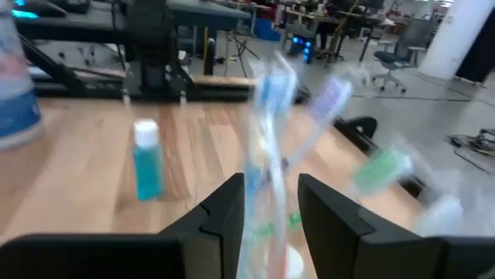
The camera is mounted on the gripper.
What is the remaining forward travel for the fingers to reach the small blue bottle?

About 0.14 m

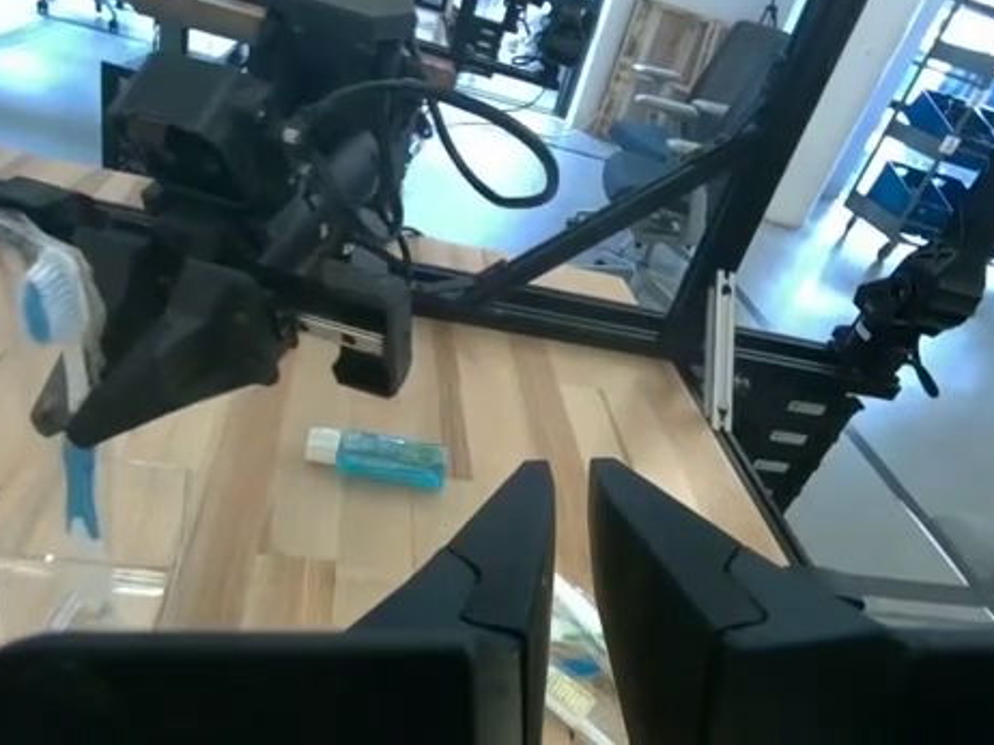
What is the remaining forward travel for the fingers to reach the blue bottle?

About 0.30 m

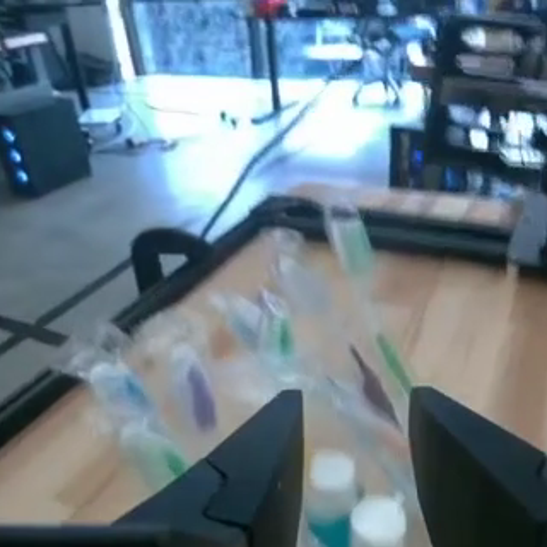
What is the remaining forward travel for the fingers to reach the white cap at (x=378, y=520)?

About 0.09 m

